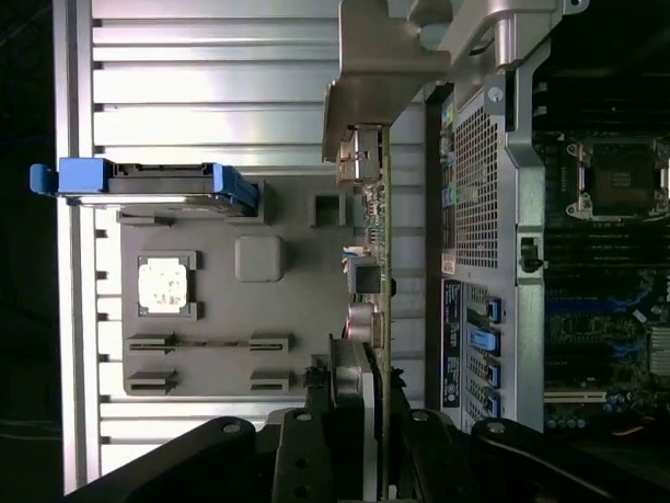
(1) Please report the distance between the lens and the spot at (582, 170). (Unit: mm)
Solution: Roughly 393 mm.
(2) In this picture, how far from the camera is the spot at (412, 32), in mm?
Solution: 95 mm.
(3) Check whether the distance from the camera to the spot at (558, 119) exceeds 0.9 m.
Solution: No
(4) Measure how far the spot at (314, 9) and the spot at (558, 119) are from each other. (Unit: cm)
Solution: I'd say 25.0 cm.
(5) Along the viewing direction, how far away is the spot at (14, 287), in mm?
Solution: 1268 mm or so.
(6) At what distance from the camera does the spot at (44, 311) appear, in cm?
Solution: Depth: 126.6 cm.
